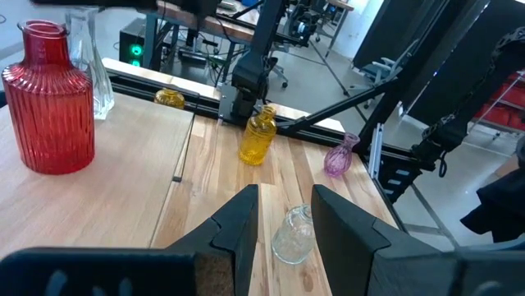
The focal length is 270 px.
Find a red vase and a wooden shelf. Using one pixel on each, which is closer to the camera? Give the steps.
Red vase: pixel (49, 98), depth ~ 20.5 cm
Wooden shelf: pixel (123, 197), depth ~ 25.2 cm
Depths: 20.5 < 25.2
Closer to the camera: red vase
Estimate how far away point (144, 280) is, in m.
0.035
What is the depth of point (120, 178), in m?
0.268
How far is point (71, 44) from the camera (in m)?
0.281
